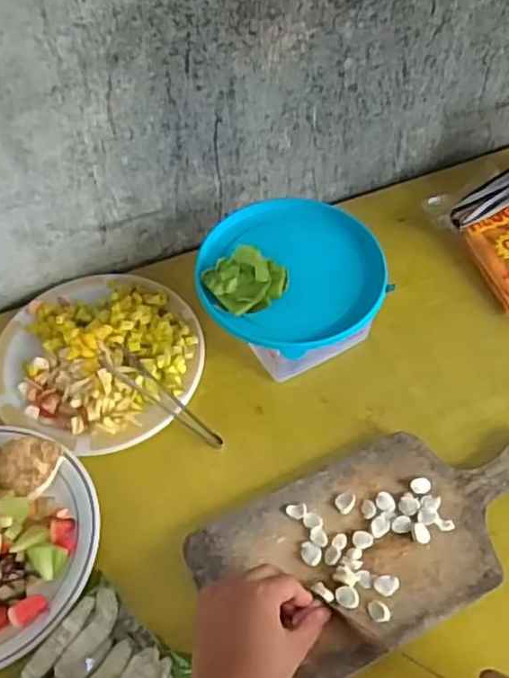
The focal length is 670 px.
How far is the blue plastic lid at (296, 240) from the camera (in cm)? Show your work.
Opposite edges: (194, 278), (388, 278)
True size ≈ 19.6 cm
Size in the image = 388 - 194 = 194 px
Distance from the camera = focal length * true size / size in the image = 670 * 19.6 / 194 = 67.7 cm
